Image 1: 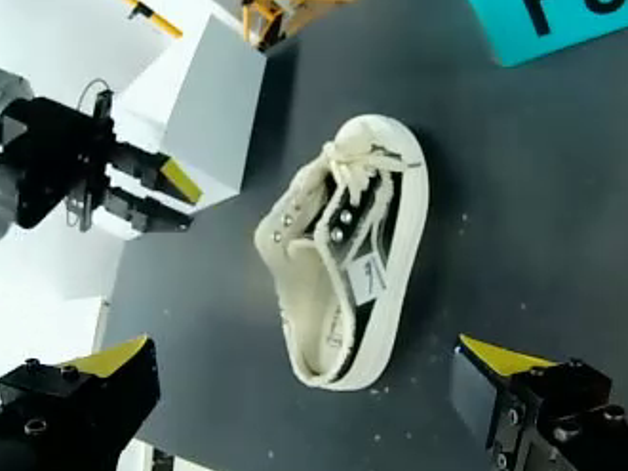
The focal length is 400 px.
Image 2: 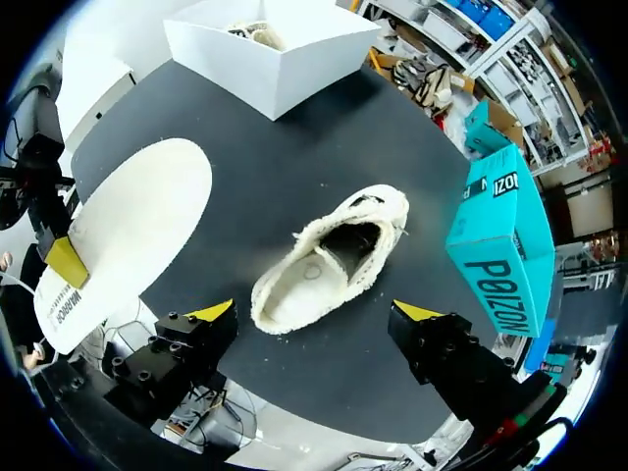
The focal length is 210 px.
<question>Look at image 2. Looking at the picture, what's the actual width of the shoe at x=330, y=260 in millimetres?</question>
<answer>roughly 85 millimeters</answer>
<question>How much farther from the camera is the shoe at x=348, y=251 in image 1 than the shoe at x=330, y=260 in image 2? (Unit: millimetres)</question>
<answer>124 millimeters</answer>
